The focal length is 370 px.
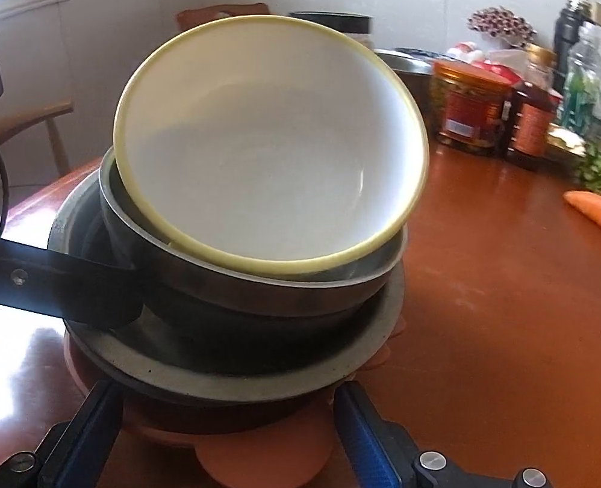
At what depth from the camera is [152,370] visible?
0.10 m

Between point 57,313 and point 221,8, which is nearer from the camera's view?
point 57,313

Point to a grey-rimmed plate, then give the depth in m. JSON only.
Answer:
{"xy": [130, 365], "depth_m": 0.098}

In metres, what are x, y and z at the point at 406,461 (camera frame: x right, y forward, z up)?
(0.027, 0.075, -0.050)

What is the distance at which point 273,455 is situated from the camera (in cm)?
10.7

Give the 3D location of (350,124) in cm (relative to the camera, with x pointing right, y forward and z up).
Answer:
(2.2, 14.9, 5.0)

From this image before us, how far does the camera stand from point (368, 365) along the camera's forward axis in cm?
16.8

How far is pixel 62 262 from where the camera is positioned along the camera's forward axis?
8.9 centimetres

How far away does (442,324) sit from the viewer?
0.639 feet

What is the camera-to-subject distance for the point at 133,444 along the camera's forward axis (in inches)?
5.03

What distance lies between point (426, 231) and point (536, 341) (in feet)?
0.37

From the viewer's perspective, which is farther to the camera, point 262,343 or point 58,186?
point 58,186

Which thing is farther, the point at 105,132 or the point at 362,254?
the point at 105,132

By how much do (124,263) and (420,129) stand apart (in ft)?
0.39

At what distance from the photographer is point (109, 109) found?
3.310 feet

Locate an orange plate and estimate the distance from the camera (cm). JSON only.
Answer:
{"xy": [256, 470], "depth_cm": 10.2}

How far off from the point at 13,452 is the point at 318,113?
20.6cm

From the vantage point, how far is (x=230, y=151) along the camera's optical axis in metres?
0.14

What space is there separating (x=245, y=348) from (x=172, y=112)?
3.56 inches

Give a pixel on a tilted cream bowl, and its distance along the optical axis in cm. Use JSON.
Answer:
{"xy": [268, 160], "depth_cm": 14.3}
